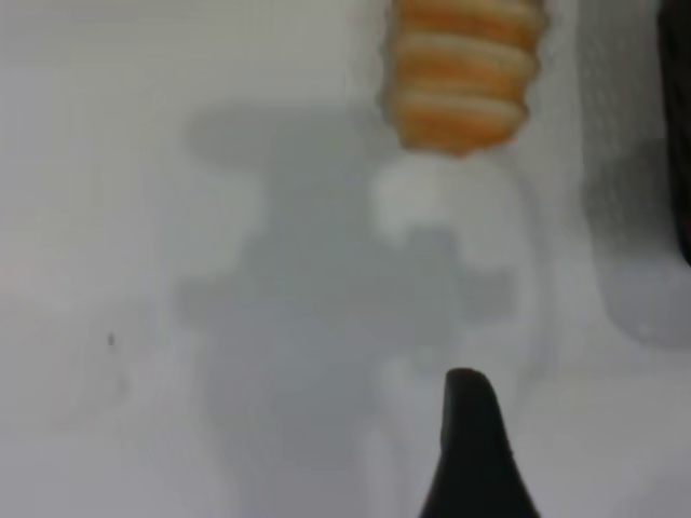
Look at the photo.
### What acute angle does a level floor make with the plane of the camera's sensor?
7°

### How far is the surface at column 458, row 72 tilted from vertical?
77°

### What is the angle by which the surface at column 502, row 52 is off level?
10°

